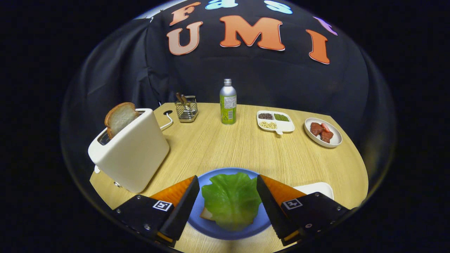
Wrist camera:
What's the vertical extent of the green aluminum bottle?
Approximately 19.2 centimeters

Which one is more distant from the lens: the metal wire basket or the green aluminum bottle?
The metal wire basket

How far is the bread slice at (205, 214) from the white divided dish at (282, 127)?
Approximately 42.4 centimeters

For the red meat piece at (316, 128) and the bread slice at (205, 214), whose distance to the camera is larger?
The red meat piece

